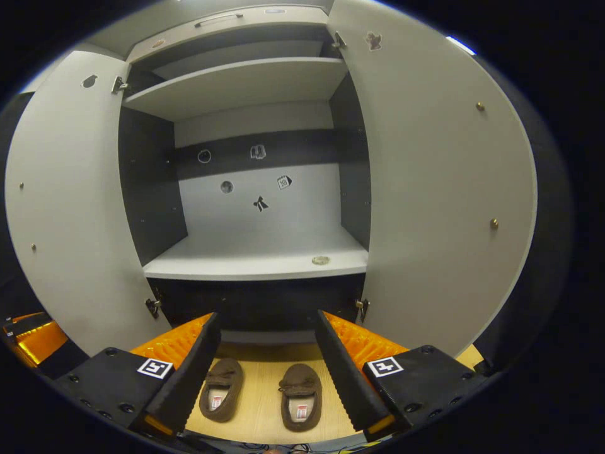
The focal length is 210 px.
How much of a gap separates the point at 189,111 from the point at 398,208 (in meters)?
0.59

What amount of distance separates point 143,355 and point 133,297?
346 mm

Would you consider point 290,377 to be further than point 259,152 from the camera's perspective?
No

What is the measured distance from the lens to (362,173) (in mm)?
394

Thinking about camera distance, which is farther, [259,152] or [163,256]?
[259,152]

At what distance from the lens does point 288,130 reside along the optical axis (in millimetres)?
528

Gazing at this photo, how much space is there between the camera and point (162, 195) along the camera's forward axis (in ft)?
1.44

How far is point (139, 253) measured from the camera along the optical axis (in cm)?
32.5

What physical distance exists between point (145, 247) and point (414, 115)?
553 mm

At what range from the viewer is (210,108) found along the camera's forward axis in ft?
1.45

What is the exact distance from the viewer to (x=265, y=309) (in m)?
0.51

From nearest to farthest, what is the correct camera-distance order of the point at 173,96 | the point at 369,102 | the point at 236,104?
the point at 369,102 → the point at 173,96 → the point at 236,104

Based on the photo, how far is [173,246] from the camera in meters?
0.47

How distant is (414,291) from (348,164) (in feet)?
1.23

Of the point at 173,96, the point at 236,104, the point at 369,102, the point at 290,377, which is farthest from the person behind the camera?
the point at 236,104

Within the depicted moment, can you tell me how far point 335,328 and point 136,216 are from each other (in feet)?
1.47

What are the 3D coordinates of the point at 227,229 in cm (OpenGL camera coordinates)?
(-23.0, -0.7, -59.3)

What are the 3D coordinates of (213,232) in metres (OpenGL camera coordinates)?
(-0.278, -0.021, -0.586)

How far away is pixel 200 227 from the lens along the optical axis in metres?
0.58

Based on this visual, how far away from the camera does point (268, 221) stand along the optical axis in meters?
0.60

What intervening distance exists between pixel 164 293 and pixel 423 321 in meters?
0.53

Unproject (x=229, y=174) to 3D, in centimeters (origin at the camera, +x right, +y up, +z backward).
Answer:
(-21.2, 17.9, -54.8)
